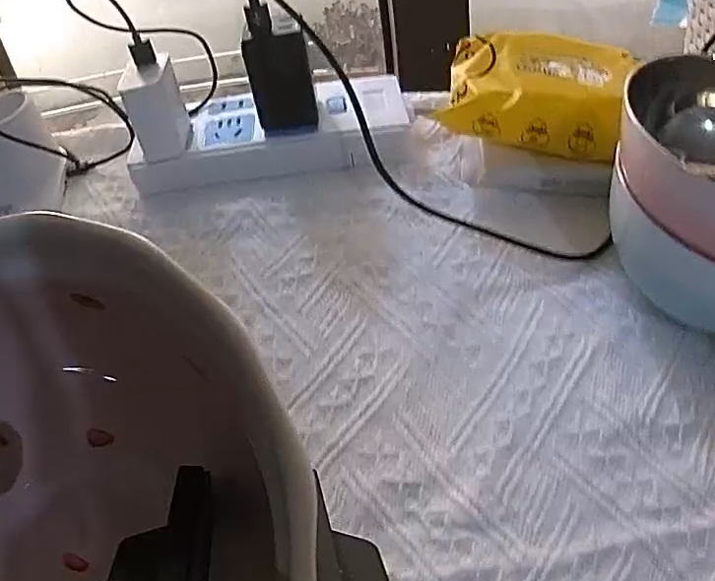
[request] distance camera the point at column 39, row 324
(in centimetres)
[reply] 11.1
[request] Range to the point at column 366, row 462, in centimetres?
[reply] 25.3
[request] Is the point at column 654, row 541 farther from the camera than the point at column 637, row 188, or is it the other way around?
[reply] point at column 637, row 188
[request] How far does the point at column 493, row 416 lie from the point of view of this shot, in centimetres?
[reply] 26.3
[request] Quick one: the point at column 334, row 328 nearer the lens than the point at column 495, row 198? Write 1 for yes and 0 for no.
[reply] 1
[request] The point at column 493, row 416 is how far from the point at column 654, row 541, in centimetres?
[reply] 9.3
